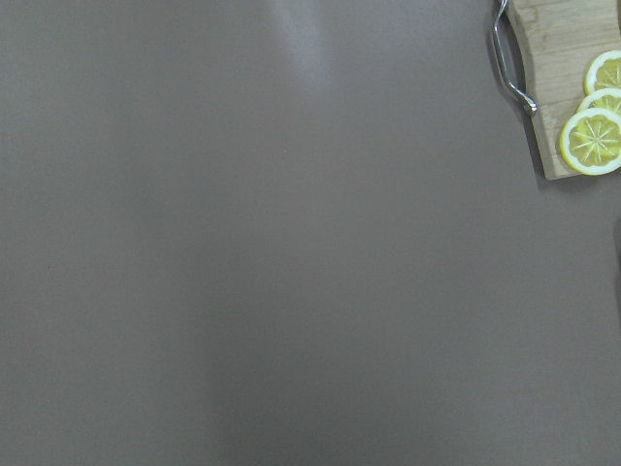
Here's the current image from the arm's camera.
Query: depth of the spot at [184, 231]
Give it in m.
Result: 0.40 metres
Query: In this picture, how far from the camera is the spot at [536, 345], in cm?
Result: 40 centimetres
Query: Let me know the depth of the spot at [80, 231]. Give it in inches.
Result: 15 inches
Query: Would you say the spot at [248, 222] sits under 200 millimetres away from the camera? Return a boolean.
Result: false
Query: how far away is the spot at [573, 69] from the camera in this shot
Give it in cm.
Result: 39 centimetres
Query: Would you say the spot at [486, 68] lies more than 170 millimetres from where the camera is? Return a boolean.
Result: true
